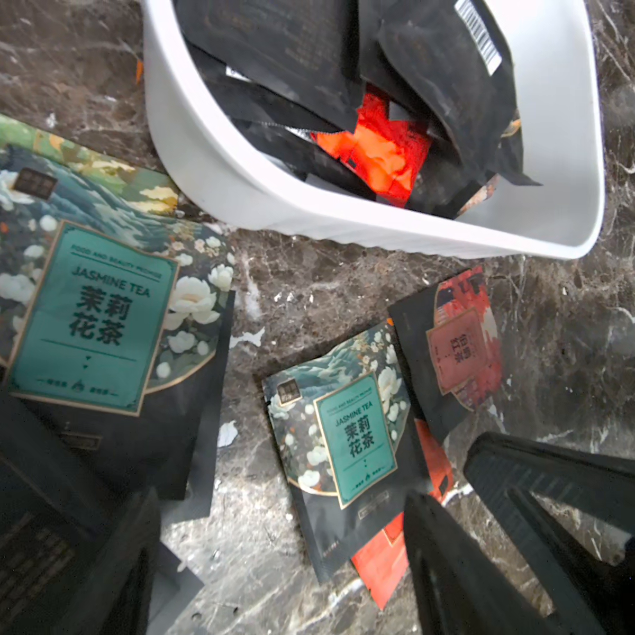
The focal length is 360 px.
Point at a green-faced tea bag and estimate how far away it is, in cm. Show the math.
Location: (339, 404)
Endpoints: (325, 354), (377, 532)
Span in the image = sqrt((377 - 325)^2 + (532 - 354)^2) = 185 px
Actual span ≈ 8.9 cm
Distance from the camera = focal length * actual span / span in the image = 360 * 8.9 / 185 = 17.3 cm
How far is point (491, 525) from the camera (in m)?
0.233
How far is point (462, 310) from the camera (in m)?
0.227
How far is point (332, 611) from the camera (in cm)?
16.7
